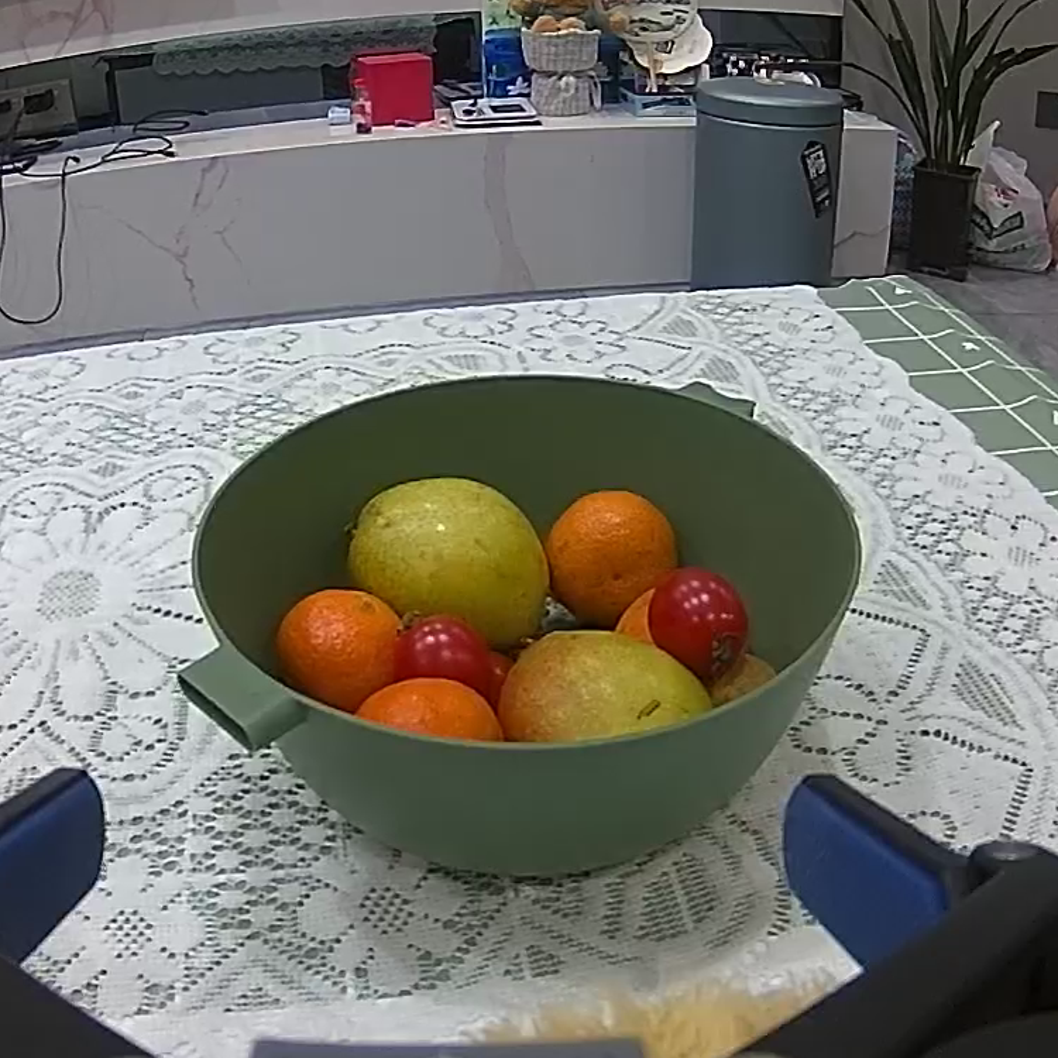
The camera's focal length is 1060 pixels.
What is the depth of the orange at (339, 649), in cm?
33.6
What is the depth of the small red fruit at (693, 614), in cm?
33.1
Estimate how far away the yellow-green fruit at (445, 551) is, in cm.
36.0
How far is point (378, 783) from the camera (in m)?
0.254
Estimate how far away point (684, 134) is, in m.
1.766
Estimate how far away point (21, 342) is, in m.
1.821
